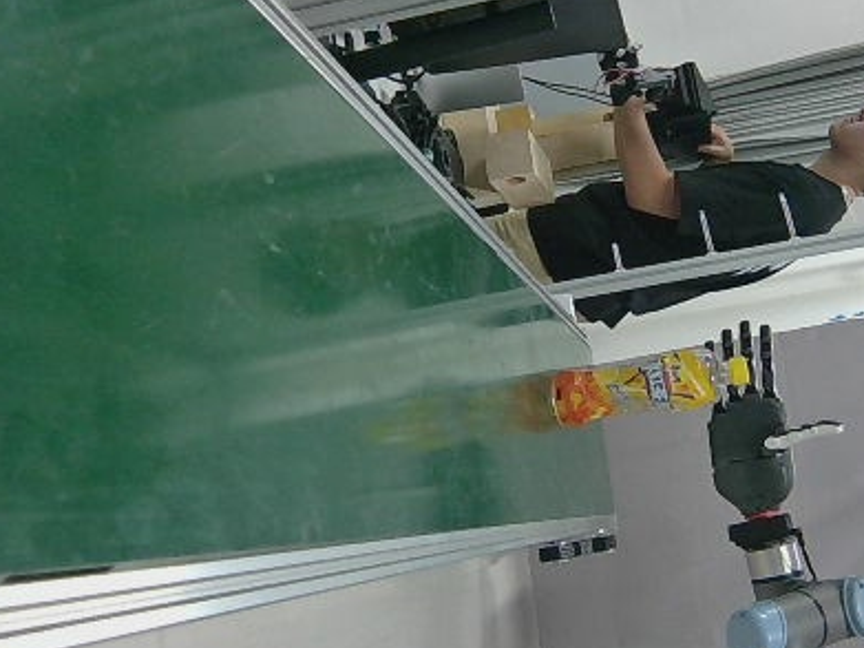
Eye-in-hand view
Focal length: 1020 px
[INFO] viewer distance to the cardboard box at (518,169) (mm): 2018
